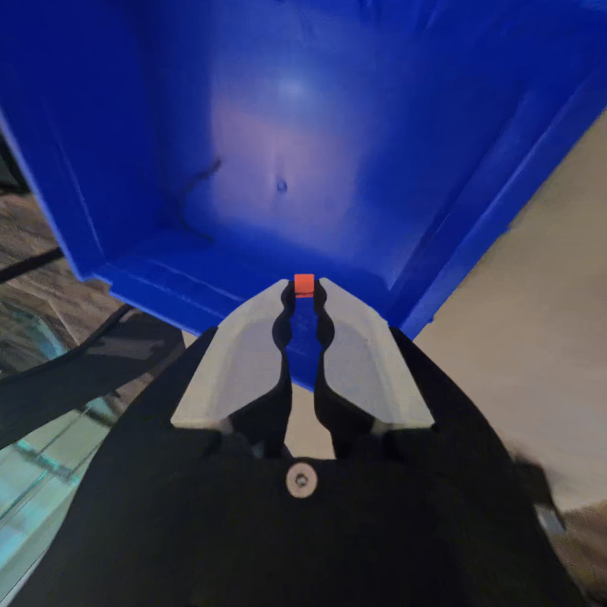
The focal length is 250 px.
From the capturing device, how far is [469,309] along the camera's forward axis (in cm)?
22.4

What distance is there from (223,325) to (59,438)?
18.102ft

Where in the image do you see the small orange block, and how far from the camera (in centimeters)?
(303,285), 12.6 centimeters

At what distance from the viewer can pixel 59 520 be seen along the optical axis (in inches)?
129.87

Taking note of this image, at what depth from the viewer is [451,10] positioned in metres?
0.114

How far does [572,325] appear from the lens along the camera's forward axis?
20.2 centimetres

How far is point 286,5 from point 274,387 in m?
0.216

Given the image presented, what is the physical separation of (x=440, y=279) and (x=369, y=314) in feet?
0.309

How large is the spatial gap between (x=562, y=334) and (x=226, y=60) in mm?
331

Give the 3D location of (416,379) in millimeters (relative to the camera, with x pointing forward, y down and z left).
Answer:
(74, 22, -33)

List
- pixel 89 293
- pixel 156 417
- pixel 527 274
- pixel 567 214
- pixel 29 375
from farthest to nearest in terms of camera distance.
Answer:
pixel 89 293
pixel 29 375
pixel 527 274
pixel 567 214
pixel 156 417

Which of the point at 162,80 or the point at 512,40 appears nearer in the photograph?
the point at 512,40

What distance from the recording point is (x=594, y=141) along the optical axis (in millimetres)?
141

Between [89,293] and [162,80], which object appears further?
[89,293]

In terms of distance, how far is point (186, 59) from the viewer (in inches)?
7.30

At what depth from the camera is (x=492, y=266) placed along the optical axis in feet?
0.647

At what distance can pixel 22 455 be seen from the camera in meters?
3.897

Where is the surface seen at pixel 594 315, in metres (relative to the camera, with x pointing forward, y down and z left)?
(0.192, 0.009, -0.219)
